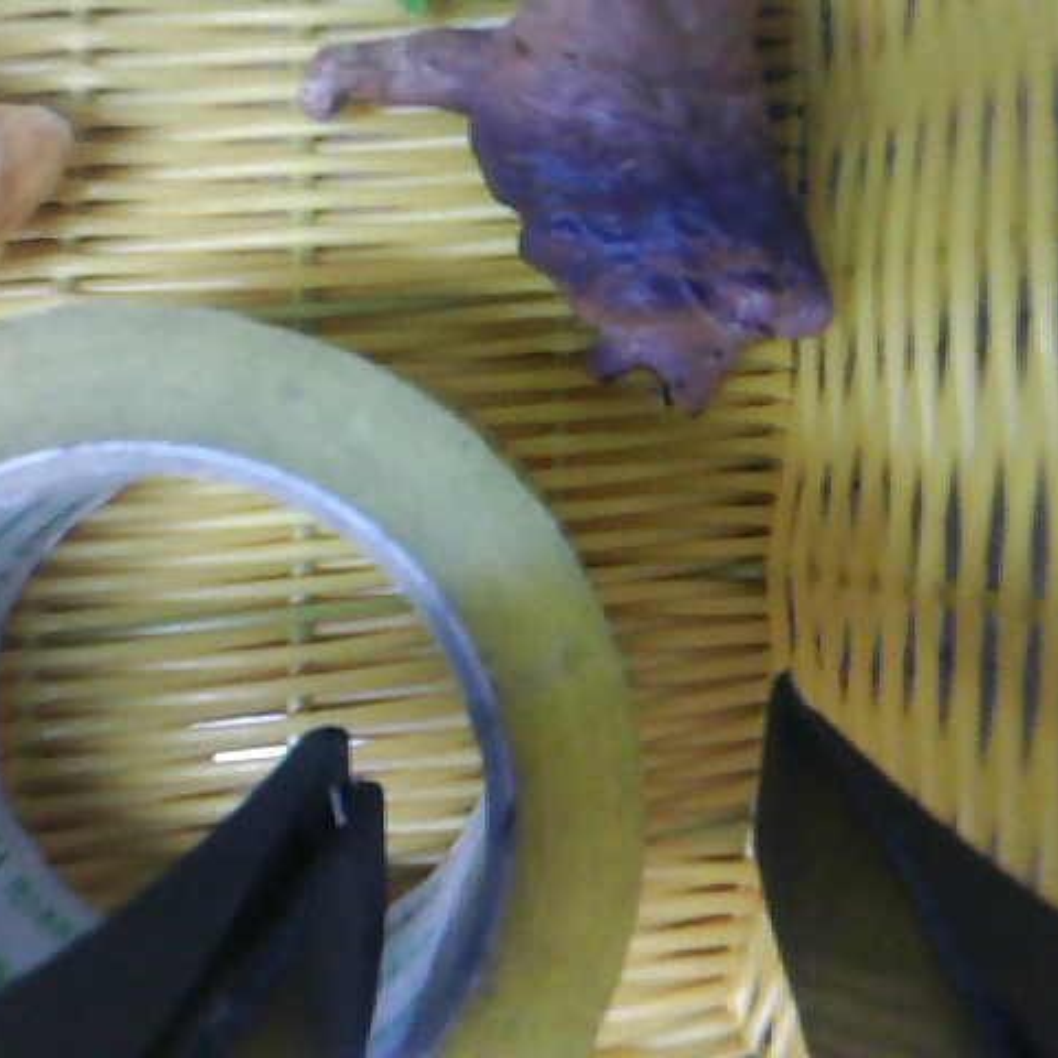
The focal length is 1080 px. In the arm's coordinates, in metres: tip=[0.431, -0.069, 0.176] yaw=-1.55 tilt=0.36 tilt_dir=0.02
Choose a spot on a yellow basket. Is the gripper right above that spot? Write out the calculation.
Yellow basket: pixel (931, 508)
Spot straight below the gripper: (571, 799)
Gap right in the picture: about 0.048 m
Gap up in the picture: about 0.030 m
Picture right, in the arm's axes = (cos(yaw), sin(yaw)) = (cos(-1.55), sin(-1.55)) = (0.021, -1.000)
Picture up, in the arm's axes = (-sin(yaw), cos(yaw)) = (1.000, 0.021)
Move = gap right * picture right + gap up * picture up = 0.048 * (0.021, -1.000) + 0.030 * (1.000, 0.021) = (0.031, -0.047) m
New position = tip + move = (0.431, -0.069) + (0.031, -0.047) = (0.462, -0.116) m
Distance to move = sqrt(0.031^2 + (-0.047)^2) = 0.056 m
Lined up (within 0.02 m)? 0.056 >= 0.02, so no
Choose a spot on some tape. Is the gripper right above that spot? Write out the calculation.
Tape: pixel (1, 430)
Spot straight below the gripper: (571, 799)
Gap right in the picture: about -0.057 m
Gap up in the picture: about 0.041 m
Picture right, in the arm's axes = (cos(yaw), sin(yaw)) = (cos(-1.55), sin(-1.55)) = (0.021, -1.000)
Picture up, in the arm's axes = (-sin(yaw), cos(yaw)) = (1.000, 0.021)
Move = gap right * picture right + gap up * picture up = -0.057 * (0.021, -1.000) + 0.041 * (1.000, 0.021) = (0.040, 0.058) m
New position = tip + move = (0.431, -0.069) + (0.040, 0.058) = (0.471, -0.011) m
Distance to move = sqrt(0.040^2 + 0.058^2) = 0.070 m
Lined up (within 0.02 m)? 0.070 >= 0.02, so no
